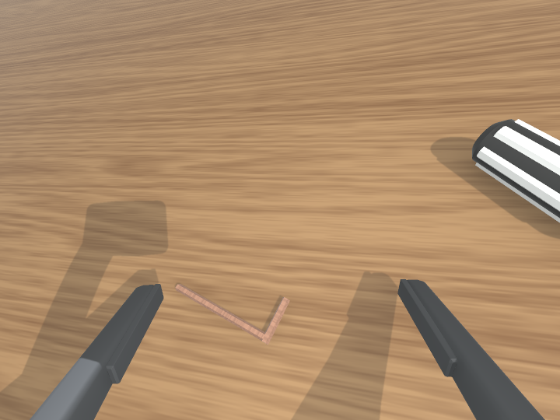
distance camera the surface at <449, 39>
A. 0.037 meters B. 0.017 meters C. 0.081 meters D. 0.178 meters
D
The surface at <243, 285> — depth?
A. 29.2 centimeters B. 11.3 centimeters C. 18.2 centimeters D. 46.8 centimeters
B
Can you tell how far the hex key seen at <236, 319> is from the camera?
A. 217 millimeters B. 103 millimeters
B
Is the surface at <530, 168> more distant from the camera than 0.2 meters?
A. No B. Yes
A
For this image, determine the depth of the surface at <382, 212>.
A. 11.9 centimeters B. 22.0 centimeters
A
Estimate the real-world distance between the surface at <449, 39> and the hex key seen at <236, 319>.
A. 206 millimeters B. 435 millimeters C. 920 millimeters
A
